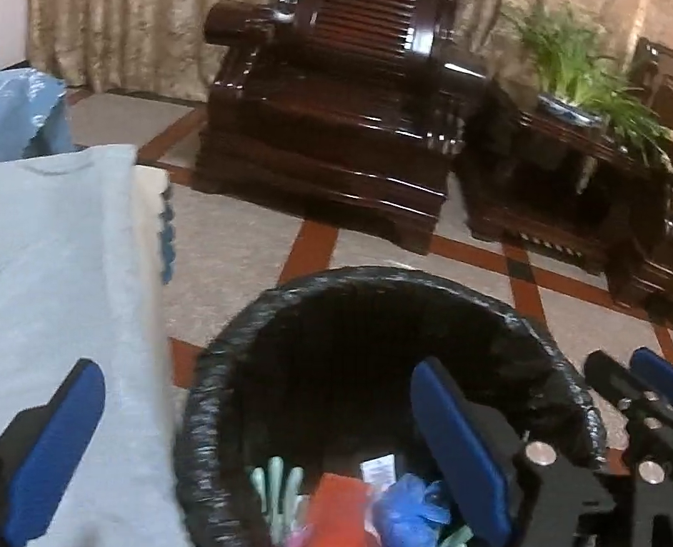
Figure out the depth difference between the spot at (x=388, y=68) and the closer blue plastic wad seen at (x=414, y=508)
[A] 2075mm
[B] 1189mm
[C] 681mm
Answer: [B] 1189mm
What's the distance to the spot at (x=19, y=332) from the camera position?
[A] 280mm
[B] 159mm
[C] 51mm
[D] 90mm
Answer: [A] 280mm
Distance of the spot at (x=316, y=184) from the lens?
[A] 1325mm
[B] 714mm
Answer: [A] 1325mm
Compared with the spot at (x=217, y=318), is the spot at (x=168, y=80) farther from the camera?
[A] Yes
[B] No
Answer: [A] Yes
